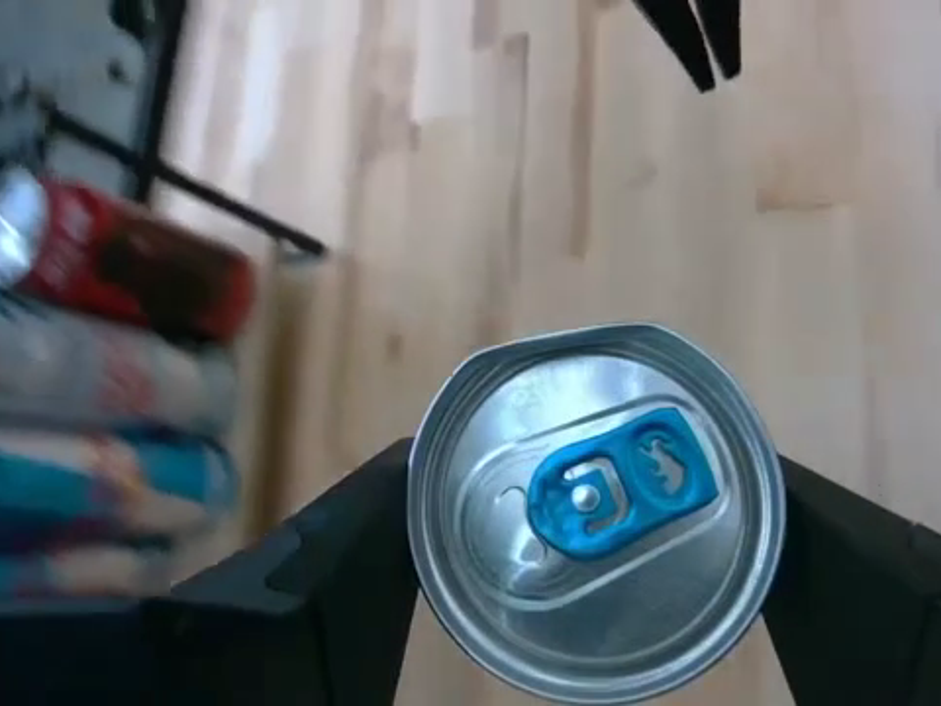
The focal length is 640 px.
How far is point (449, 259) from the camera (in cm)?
39.3
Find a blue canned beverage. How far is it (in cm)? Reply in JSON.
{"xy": [112, 569], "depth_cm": 30.7}
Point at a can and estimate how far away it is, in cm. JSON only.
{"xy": [69, 246], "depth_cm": 29.8}
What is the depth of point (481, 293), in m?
0.377
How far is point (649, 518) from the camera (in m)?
0.085
